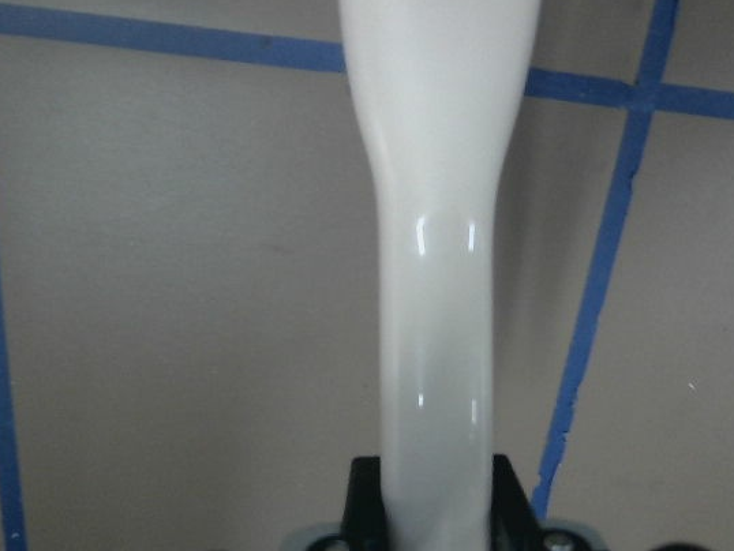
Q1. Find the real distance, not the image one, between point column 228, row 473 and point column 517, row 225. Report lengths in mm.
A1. About 165mm

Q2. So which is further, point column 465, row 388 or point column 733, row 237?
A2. Point column 733, row 237

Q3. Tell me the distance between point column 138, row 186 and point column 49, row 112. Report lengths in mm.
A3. About 38mm

